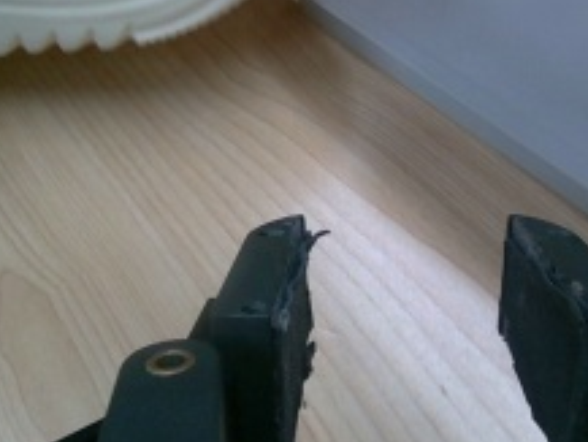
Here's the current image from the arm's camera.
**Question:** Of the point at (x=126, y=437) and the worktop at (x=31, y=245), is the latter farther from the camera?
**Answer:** yes

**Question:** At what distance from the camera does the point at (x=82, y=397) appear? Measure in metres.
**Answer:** Roughly 0.199 m from the viewpoint.

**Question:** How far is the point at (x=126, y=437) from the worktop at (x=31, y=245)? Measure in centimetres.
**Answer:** roughly 19.6 cm

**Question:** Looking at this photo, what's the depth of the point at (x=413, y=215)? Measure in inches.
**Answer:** Close to 8.0 in.

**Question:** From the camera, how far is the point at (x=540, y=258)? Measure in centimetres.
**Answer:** Its depth is about 8.3 cm.

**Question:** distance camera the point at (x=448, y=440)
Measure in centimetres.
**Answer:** I'd say 16.3 cm.

